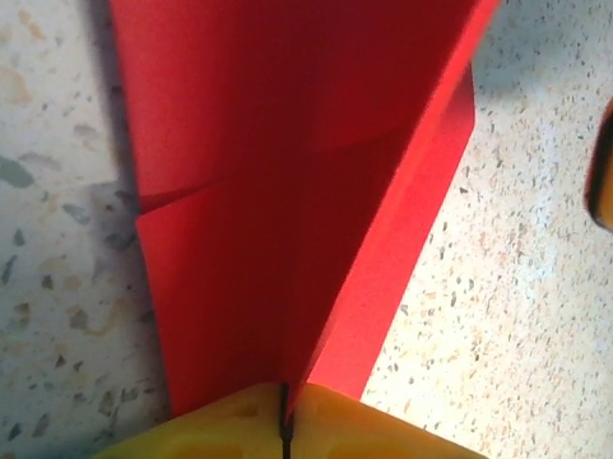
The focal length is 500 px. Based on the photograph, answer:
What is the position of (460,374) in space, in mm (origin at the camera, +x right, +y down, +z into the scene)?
(46, 43, 150)

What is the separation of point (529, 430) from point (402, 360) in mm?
105

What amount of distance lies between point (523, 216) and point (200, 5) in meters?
0.132

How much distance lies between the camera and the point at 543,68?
0.161 meters

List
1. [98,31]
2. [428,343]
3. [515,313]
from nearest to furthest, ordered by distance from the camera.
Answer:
[98,31]
[428,343]
[515,313]

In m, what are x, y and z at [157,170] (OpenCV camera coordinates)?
(-0.021, -0.008, 0.069)

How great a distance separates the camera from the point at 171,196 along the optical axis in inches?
2.79

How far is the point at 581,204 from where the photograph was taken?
202 mm

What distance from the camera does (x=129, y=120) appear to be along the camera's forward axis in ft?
0.218

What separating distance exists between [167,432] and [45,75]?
51 mm

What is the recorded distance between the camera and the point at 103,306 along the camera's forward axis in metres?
0.070

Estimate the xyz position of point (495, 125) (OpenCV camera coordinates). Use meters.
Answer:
(0.053, -0.030, 0.143)

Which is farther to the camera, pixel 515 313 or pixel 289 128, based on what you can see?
pixel 515 313

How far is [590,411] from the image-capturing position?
25.4 cm

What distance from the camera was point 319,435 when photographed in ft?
0.230

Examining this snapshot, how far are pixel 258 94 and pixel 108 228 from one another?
2.9 centimetres

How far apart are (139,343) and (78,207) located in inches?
0.91

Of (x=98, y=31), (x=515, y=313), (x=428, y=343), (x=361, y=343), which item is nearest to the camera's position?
(x=98, y=31)

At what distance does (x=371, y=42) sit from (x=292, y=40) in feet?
0.038

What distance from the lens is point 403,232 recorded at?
117 millimetres

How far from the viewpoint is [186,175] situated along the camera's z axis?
71mm

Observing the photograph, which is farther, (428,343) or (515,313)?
(515,313)

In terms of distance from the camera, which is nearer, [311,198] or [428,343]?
[311,198]
